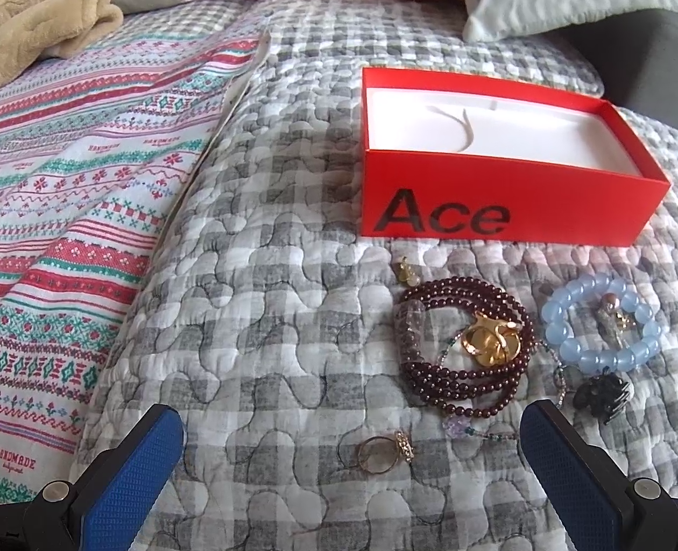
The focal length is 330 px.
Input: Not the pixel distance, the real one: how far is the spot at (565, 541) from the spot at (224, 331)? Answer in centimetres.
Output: 18.1
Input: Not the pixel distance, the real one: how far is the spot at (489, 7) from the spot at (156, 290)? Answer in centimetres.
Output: 47.3
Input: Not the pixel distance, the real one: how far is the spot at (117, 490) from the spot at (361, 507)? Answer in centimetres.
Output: 9.6
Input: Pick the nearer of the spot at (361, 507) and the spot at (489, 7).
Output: spot at (361, 507)
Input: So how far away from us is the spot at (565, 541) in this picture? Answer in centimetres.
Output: 11.8
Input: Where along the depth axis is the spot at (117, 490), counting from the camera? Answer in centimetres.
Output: 6.8
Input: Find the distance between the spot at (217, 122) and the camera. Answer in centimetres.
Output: 34.7
